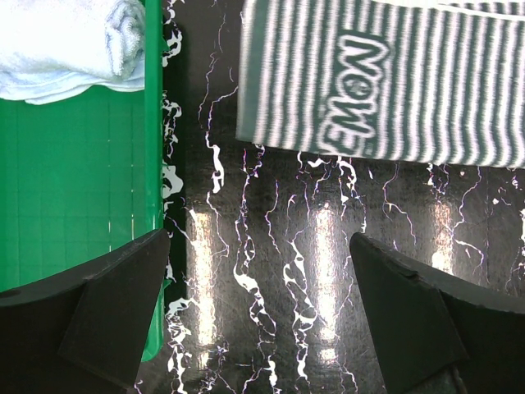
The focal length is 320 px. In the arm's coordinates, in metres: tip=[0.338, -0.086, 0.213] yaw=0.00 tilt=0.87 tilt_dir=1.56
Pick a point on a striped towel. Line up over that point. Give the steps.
Striped towel: pixel (389, 80)
Going straight down, the gripper lands at: (259, 219)
Gap right in the image ≈ 0.139 m
Gap up in the image ≈ 0.154 m
Image right, in the arm's axes = (cos(yaw), sin(yaw)) = (cos(0.00), sin(0.00)) = (1.000, 0.000)
Image up, in the arm's axes = (-sin(yaw), cos(yaw)) = (0.000, 1.000)
Move = gap right × image right + gap up × image up = 0.139 × (1.000, 0.000) + 0.154 × (0.000, 1.000) = (0.139, 0.154) m
Target = tip + move = (0.338, -0.086) + (0.139, 0.154) = (0.477, 0.068) m
Distance to move = √(0.139² + 0.154²) = 0.207 m
Lined up already (within 0.02 m)? 0.207 ≥ 0.02, so no
